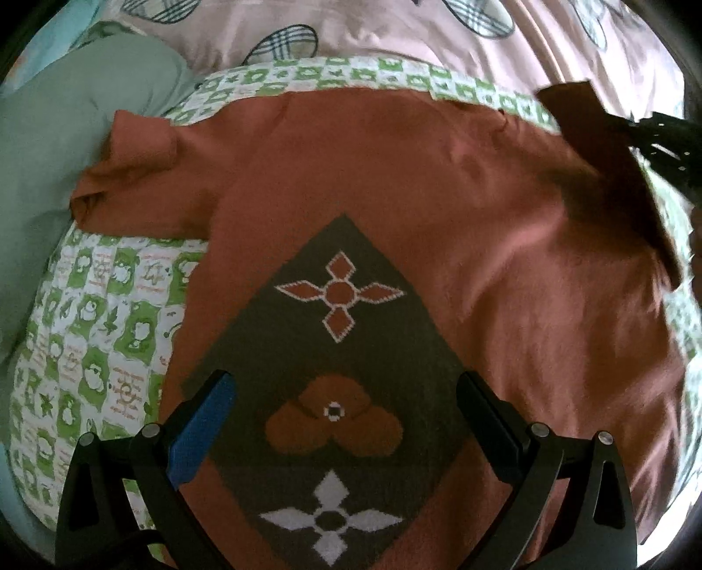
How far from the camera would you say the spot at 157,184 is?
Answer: Close to 21.1 cm.
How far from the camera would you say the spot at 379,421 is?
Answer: Close to 13.2 cm.
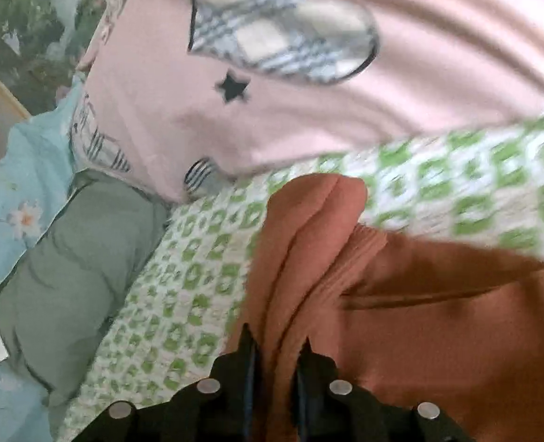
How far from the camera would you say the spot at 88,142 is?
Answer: Close to 57.4 cm.
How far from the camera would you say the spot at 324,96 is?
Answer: Close to 30.1 cm.
